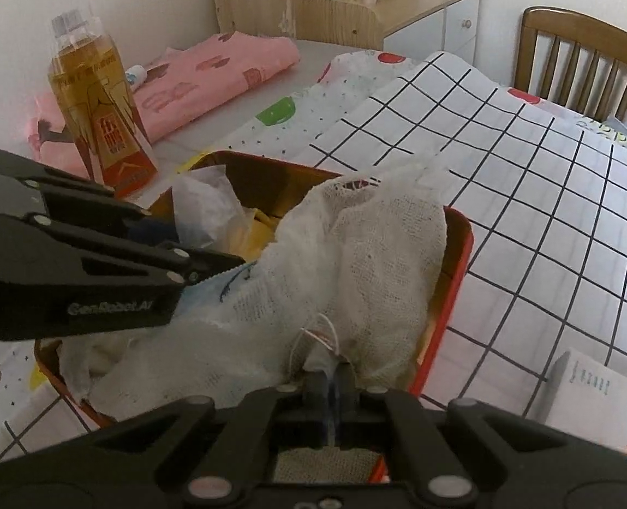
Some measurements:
Prompt: Give me the direct distance from the point at x=123, y=102 to the white gauze cloth at x=340, y=281.
A. 16.9cm
B. 11.1cm
C. 25.7cm
Response: C. 25.7cm

Prompt: Give me the direct distance from the amber-filled bottle at x=95, y=106 to the point at x=454, y=35.
A. 79.7cm
B. 129.6cm
Response: A. 79.7cm

Prompt: Give me the direct distance from the point at x=169, y=287 to the point at x=523, y=192.
A. 18.9cm
B. 29.4cm
Response: B. 29.4cm

Prompt: Give me the direct distance from the point at x=443, y=45 to the point at x=552, y=195.
A. 92.4cm
B. 40.0cm
C. 60.8cm
Response: C. 60.8cm

Prompt: What's the z-distance of the white gauze cloth at x=340, y=281 from the camera?
A. 8.9cm
B. 17.7cm
C. 35.2cm
Response: B. 17.7cm

Prompt: What is the distance between the camera and the point at x=496, y=120?
A. 18.2cm
B. 168.6cm
C. 80.3cm
D. 38.2cm
Response: D. 38.2cm

Prompt: Order the point at x=523, y=192 and the point at x=454, y=35 by distance to the camera: which is closest?
A. the point at x=523, y=192
B. the point at x=454, y=35
Response: A. the point at x=523, y=192

Prompt: Who is nearer to the camera, the amber-filled bottle at x=95, y=106 or the point at x=443, y=45?
A. the point at x=443, y=45
B. the amber-filled bottle at x=95, y=106
Response: B. the amber-filled bottle at x=95, y=106

